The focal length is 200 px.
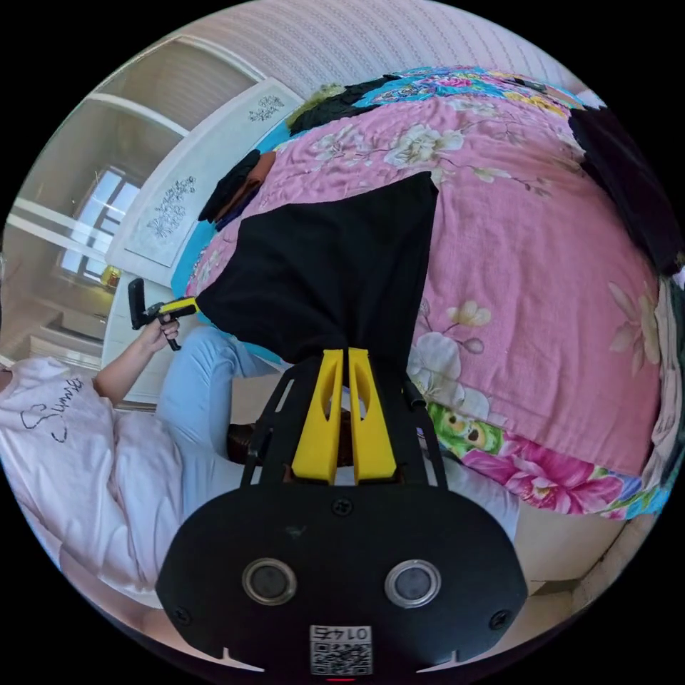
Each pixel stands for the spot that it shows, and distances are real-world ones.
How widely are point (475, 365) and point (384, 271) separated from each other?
0.463 ft

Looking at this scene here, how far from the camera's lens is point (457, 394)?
0.177m

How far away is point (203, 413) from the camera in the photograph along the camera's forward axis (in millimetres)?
399

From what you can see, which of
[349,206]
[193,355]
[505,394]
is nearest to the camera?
[505,394]

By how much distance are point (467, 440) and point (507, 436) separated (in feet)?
0.142

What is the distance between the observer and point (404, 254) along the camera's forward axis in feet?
0.701

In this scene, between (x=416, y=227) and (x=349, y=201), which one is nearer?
(x=416, y=227)

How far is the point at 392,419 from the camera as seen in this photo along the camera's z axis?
0.248 feet

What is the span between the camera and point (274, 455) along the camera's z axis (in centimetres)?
6.1

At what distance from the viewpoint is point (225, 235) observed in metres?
0.561

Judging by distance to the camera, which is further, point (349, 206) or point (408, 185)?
point (349, 206)

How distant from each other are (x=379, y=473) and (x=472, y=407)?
160mm

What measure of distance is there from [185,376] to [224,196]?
24.90 inches

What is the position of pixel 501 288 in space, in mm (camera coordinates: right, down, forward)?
(159, -62, 160)

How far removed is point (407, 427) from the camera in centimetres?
7.2

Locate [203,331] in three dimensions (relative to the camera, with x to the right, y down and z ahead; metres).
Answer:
(-0.452, -0.059, 0.553)

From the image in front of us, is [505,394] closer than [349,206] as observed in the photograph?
Yes

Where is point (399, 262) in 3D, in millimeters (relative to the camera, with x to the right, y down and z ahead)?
(64, -102, 216)

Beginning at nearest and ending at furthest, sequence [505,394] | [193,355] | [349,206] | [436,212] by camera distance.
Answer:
[505,394] < [436,212] < [349,206] < [193,355]

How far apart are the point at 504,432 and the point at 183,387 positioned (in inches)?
24.72

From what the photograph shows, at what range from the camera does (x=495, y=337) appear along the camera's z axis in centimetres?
15.9

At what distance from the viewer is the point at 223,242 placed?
0.544 m

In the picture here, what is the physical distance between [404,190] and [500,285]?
17.8 cm
